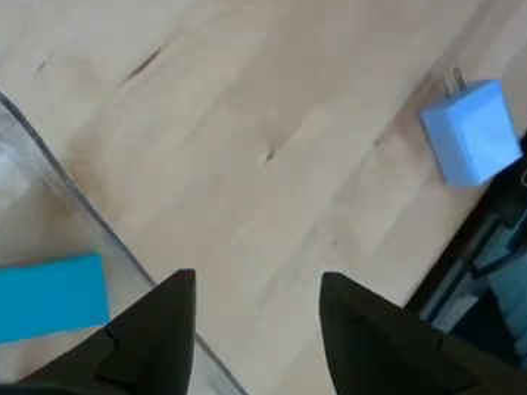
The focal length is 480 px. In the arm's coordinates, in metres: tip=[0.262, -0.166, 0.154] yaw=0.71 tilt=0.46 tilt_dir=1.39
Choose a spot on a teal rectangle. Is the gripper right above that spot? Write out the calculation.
Teal rectangle: at (39, 296)
Spot straight below the gripper: (127, 226)
Gap right in the image ≈ -0.047 m
Gap up in the image ≈ -0.031 m
Image right, in the arm's axes = (cos(yaw), sin(yaw)) = (cos(0.71), sin(0.71)) = (0.758, 0.652)
Image up, in the arm's axes = (-sin(yaw), cos(yaw)) = (-0.652, 0.758)
Move = gap right × image right + gap up × image up = -0.047 × (0.758, 0.652) + (-0.031) × (-0.652, 0.758) = (-0.015, -0.054) m
Target = tip + move = (0.262, -0.166) + (-0.015, -0.054) = (0.247, -0.220) m
Distance to move = √((-0.015)² + (-0.054)²) = 0.056 m
Lined up (within 0.02 m)? 0.056 ≥ 0.02, so no
